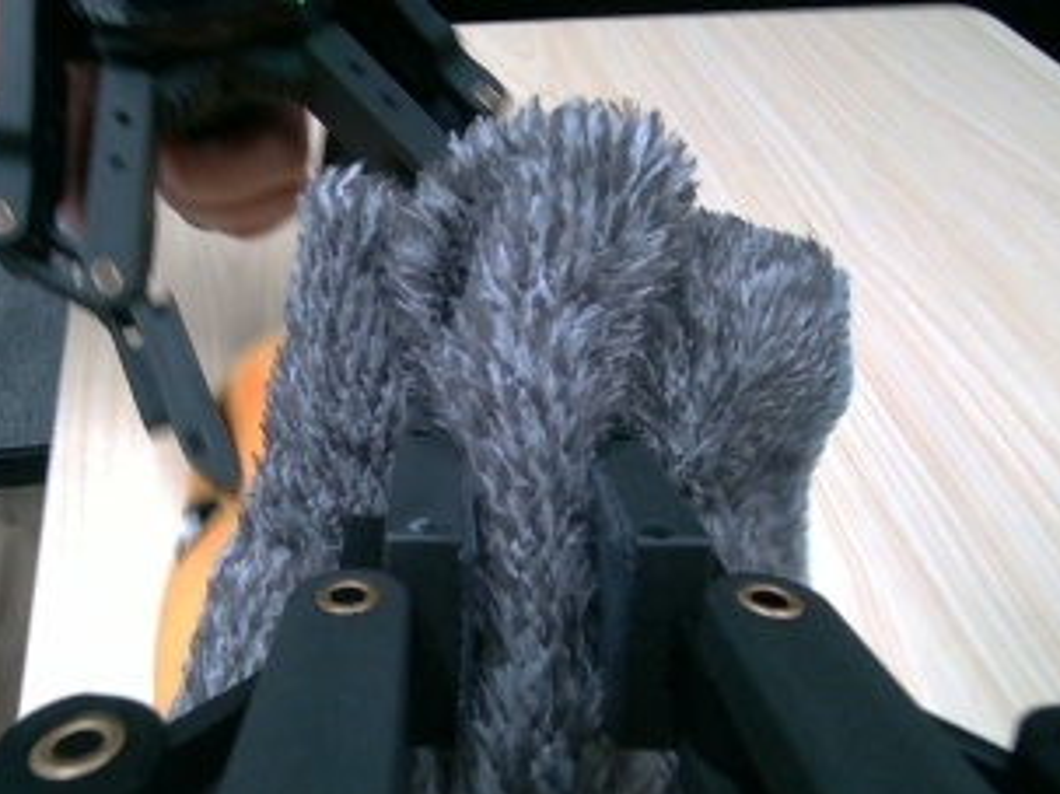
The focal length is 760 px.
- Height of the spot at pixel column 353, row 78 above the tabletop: 140 mm
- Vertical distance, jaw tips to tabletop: 132 mm
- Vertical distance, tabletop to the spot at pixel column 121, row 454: 0 mm
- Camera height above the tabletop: 225 mm
